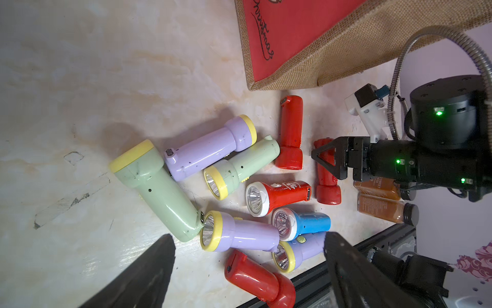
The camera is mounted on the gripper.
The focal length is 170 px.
Suppose the red flashlight seen at column 272, row 287 gets carried past the lilac flashlight seen at column 187, row 159 to its far side. Would it go left or right across the image?
left
To help a person at the camera spot the lilac flashlight seen at column 187, row 159, should I tell them it's left or right of the red flashlight seen at column 272, row 287?
left
